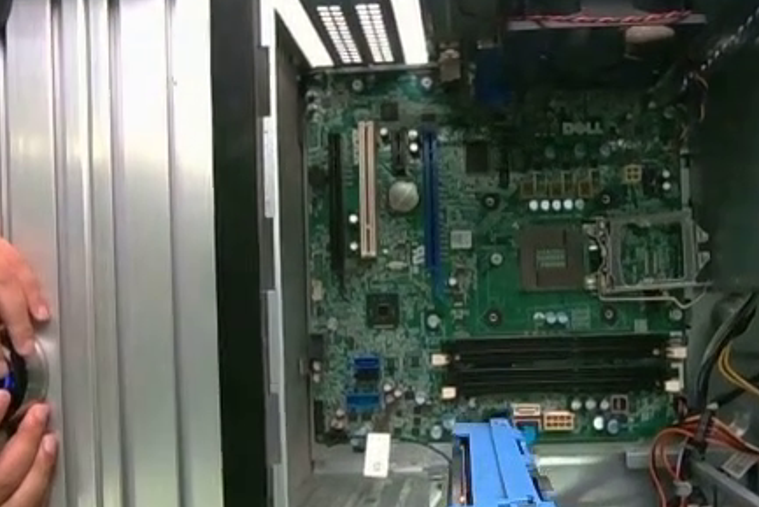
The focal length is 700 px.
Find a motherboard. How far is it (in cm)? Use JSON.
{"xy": [503, 248], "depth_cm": 45.1}
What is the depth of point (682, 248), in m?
0.447
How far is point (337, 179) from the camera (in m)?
0.447
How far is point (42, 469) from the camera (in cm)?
46.1
